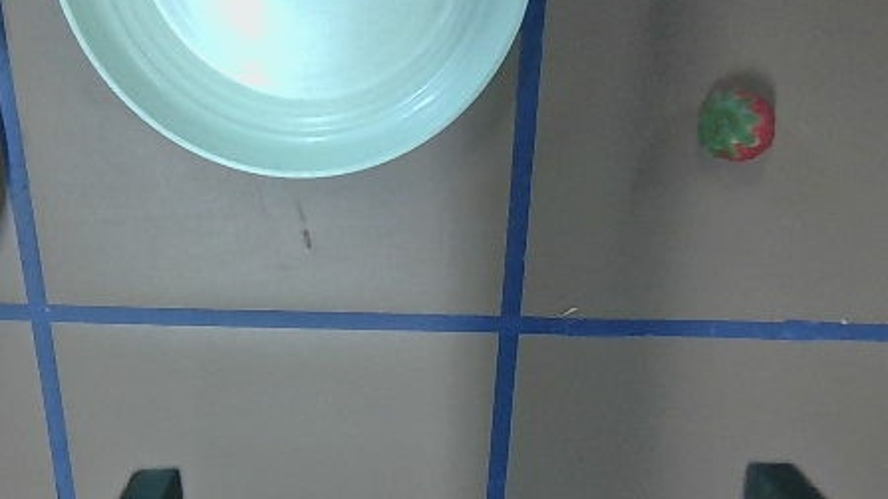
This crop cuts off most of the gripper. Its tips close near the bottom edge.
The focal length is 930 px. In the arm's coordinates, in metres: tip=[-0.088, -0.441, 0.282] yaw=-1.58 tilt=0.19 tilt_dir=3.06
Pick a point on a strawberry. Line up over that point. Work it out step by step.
Strawberry: at (740, 120)
Spot straight below the gripper: (441, 114)
Error right in the picture ≈ 0.127 m
Error up in the picture ≈ -0.005 m
Picture right, in the arm's axes = (cos(yaw), sin(yaw)) = (cos(-1.58), sin(-1.58)) = (-0.009, -1.000)
Picture up, in the arm's axes = (-sin(yaw), cos(yaw)) = (1.000, -0.009)
Move = error right × picture right + error up × picture up = 0.127 × (-0.009, -1.000) + (-0.005) × (1.000, -0.009) = (-0.006, -0.127) m
Goal = tip + move = (-0.088, -0.441) + (-0.006, -0.127) = (-0.094, -0.568) m
Length of the move = √((-0.006)² + (-0.127)²) = 0.127 m
Already lined up (within 0.02 m)? 0.127 ≥ 0.02, so no
